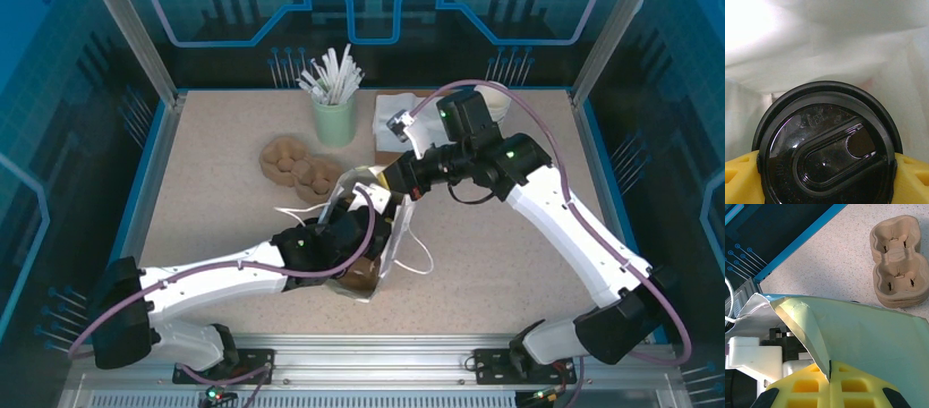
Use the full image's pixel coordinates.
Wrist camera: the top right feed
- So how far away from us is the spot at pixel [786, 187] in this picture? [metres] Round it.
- The depth of the spot at pixel [786, 187] is 0.08 metres.
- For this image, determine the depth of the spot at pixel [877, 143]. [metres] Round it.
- The estimated depth of the spot at pixel [877, 143] from the camera is 0.08 metres.
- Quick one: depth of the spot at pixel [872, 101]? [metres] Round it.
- The range from the camera to the spot at pixel [872, 101] is 0.09 metres.
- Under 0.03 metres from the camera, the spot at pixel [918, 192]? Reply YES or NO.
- NO
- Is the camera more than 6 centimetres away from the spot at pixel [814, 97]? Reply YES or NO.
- YES
